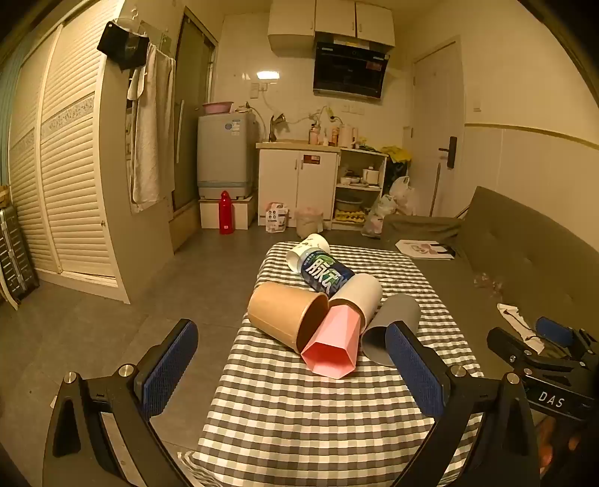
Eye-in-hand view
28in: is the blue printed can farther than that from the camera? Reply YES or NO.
NO
